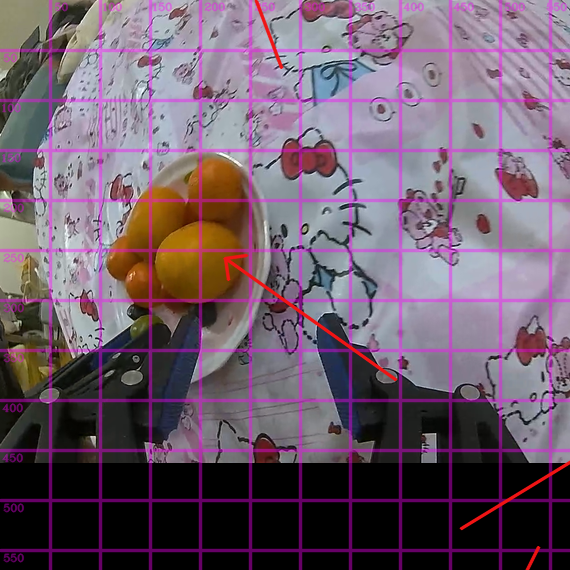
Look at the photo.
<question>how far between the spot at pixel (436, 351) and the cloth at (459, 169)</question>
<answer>Roughly 4 inches</answer>
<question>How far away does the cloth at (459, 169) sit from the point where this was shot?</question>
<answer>Roughly 5 inches</answer>
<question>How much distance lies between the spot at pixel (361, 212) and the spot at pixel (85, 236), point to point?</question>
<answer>Roughly 15 inches</answer>
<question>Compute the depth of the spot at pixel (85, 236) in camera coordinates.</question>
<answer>Roughly 14 inches</answer>
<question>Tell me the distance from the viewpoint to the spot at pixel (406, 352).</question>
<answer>Roughly 5 inches</answer>
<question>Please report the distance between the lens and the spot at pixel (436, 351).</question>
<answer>Roughly 5 inches</answer>
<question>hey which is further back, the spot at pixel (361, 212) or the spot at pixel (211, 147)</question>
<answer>The spot at pixel (211, 147)</answer>
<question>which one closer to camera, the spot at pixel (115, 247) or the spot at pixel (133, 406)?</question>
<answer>The spot at pixel (133, 406)</answer>
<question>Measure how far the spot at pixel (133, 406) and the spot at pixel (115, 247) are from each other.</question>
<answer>Roughly 9 inches</answer>
